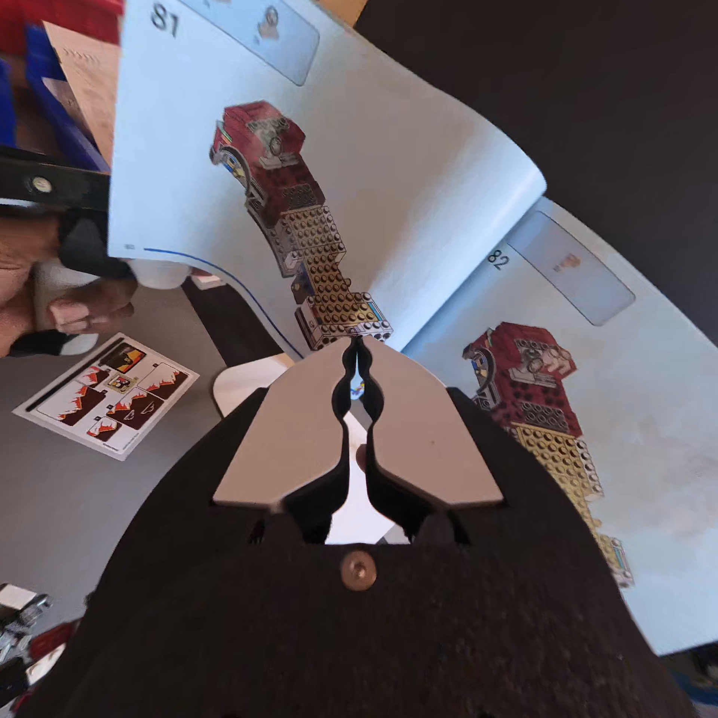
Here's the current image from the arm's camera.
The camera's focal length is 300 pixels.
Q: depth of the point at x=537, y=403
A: About 5.3 inches from the camera.
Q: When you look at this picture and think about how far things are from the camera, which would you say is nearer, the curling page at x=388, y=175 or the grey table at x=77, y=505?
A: the curling page
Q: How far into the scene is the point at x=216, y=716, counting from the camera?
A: The point at x=216, y=716 sits about 1.4 inches away.
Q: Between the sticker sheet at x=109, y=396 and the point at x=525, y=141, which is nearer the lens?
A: The nearer one is the point at x=525, y=141.
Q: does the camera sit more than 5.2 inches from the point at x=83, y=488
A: yes
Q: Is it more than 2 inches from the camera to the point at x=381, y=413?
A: yes
